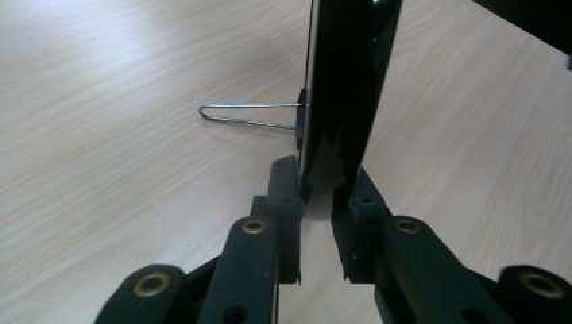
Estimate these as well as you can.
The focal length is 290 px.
**Question:** What is the Euclidean distance between point (192, 81) and point (533, 257)? In millimeters, please. Answer in a sentence.
**Answer:** It comes to 281 mm.

**Question:** What is the distance between the camera and point (533, 257)? In millimeters, please. Answer in a sentence.
**Answer:** Its depth is about 205 mm.

**Question:** please estimate depth for point (192, 81)
In millimeters, please. Tell me briefly.
**Answer:** Maybe 229 mm.

**Question:** Check: point (549, 265) nearer than 500 mm to camera? Answer yes or no.
**Answer:** Yes

**Question:** Tell me the distance from the camera to point (88, 261). In millimeters, please. Tell me briefly.
**Answer:** Around 149 mm.

**Question:** Need to know the nearer one: point (459, 41) or point (149, 195). Answer in a sentence.
**Answer:** I'd say point (149, 195).

